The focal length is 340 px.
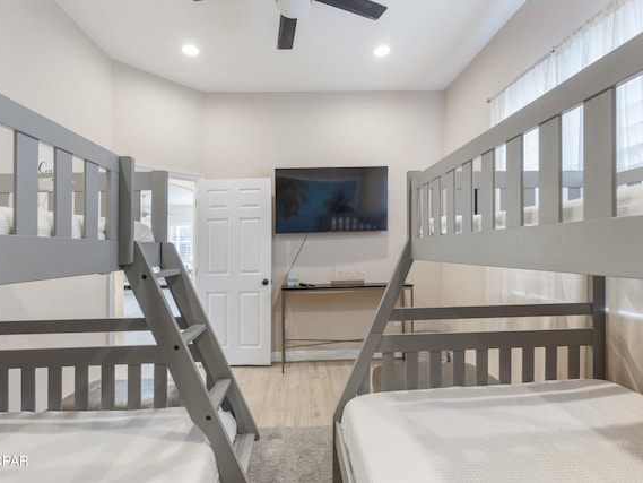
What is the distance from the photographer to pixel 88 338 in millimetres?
2580

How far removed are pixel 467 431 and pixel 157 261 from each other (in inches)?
58.8

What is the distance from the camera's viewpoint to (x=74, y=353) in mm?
1481

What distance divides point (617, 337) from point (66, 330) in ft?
8.90

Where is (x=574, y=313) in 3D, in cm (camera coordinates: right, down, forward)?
(130, 37, 179)

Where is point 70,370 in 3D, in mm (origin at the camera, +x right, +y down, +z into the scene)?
(-1879, 964, 2440)

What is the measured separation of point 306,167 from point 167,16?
1711 millimetres

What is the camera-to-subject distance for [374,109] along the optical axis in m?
3.64

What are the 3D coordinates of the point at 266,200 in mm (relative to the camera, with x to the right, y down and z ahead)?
(-567, -413, 3390)

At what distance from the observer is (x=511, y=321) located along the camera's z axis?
2.44m

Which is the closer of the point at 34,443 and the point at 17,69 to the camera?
the point at 34,443

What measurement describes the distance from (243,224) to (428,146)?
84.1 inches

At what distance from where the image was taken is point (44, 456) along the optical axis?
1.06m

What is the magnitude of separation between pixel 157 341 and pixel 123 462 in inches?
15.4

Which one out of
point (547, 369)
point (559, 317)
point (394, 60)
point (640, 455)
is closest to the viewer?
point (640, 455)

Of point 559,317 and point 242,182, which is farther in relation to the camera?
point 242,182

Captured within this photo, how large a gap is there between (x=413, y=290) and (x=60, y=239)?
10.2ft

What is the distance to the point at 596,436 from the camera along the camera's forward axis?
1.18m

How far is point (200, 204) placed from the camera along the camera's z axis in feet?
11.1

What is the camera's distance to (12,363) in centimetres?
145

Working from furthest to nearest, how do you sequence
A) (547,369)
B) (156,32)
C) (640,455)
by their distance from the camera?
(156,32) → (547,369) → (640,455)

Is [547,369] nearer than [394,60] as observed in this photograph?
Yes

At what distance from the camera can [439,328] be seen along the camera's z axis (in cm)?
356
